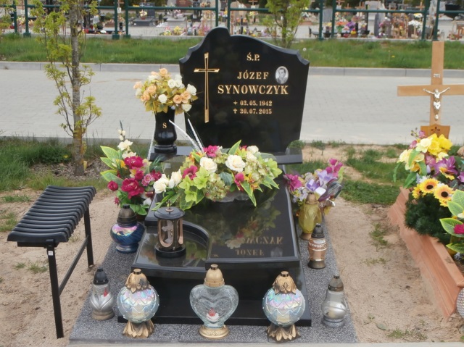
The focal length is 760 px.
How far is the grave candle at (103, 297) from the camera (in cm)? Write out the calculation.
Opposite edges: (100, 267), (101, 320)
True size ≈ 23.2 cm
Apparent size = √((101 - 100)² + (320 - 267)²) = 53 px
Distance from the camera = focal length × true size / apparent size = 760 × 23.2 / 53 = 332.7 cm
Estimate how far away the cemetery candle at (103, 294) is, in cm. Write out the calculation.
Opposite edges: (101, 267), (102, 320)
True size ≈ 23.0 cm
Apparent size = √((102 - 101)² + (320 - 267)²) = 53 px
Distance from the camera = focal length × true size / apparent size = 760 × 23.0 / 53 = 329.8 cm
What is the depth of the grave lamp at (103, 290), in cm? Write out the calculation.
Opposite edges: (100, 267), (102, 320)
True size ≈ 23.0 cm
Apparent size = √((102 - 100)² + (320 - 267)²) = 53 px
Distance from the camera = focal length × true size / apparent size = 760 × 23.0 / 53 = 329.8 cm
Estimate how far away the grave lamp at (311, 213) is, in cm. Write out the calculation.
Opposite edges: (308, 194), (310, 236)
True size ≈ 23.4 cm
Apparent size = √((310 - 308)² + (236 - 194)²) = 42 px
Distance from the camera = focal length × true size / apparent size = 760 × 23.4 / 42 = 423.4 cm
